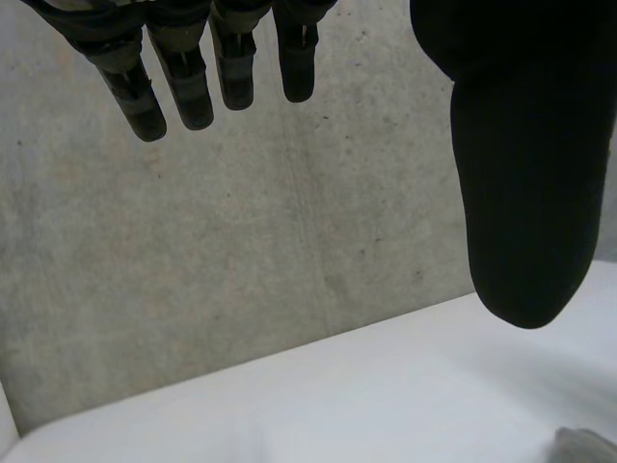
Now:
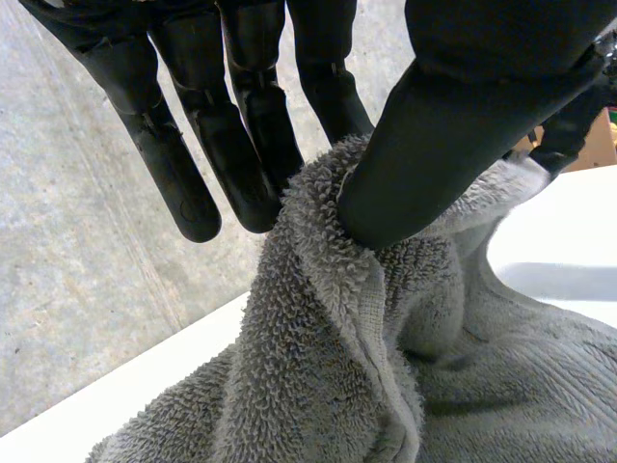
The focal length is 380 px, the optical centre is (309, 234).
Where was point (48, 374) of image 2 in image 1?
[231, 342]
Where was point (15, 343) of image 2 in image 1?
[216, 312]
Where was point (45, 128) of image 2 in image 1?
[269, 148]
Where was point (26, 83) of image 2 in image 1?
[264, 110]
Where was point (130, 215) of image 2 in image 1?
[315, 228]
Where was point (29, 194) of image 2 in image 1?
[248, 200]
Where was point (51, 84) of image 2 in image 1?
[281, 111]
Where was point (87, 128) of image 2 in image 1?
[298, 151]
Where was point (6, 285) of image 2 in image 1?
[220, 267]
